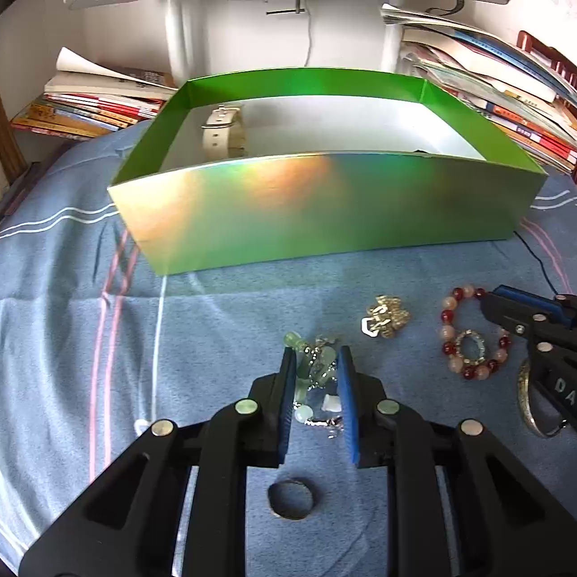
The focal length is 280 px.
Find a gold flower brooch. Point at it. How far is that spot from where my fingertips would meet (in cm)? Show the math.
Where the fingertips would meet: pixel (314, 356), depth ≈ 13.1 cm
Gold flower brooch: pixel (383, 315), depth ≈ 13.9 cm
Forward = object depth - fingertip depth = 13.9 - 13.1 = 0.8 cm
Right of the fingertips ≈ 3.6 cm
Down from the fingertips ≈ -1.9 cm
Total distance = sqrt(forward^2 + right^2 + down^2) = sqrt(0.8^2 + 3.6^2 + (-1.9)^2) = 4.1 cm
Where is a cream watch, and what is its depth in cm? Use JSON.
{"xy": [224, 134], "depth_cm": 16.8}
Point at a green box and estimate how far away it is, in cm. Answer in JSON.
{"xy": [315, 215], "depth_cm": 14.1}
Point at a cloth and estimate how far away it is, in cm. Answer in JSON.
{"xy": [473, 340], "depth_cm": 14.5}
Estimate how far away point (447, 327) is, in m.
0.15
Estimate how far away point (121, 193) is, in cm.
10.1
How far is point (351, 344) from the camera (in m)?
0.14
